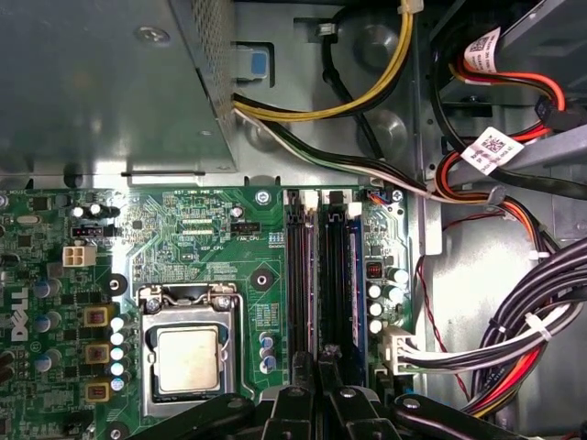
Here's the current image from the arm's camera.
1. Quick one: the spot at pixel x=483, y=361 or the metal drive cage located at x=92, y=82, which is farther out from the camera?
spot at pixel x=483, y=361
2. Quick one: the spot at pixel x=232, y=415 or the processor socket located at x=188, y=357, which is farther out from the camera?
processor socket located at x=188, y=357
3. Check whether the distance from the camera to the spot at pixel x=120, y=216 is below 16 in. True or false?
True
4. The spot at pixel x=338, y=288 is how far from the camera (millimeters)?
180
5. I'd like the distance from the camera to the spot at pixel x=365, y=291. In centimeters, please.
17
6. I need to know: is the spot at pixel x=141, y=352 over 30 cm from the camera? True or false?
False
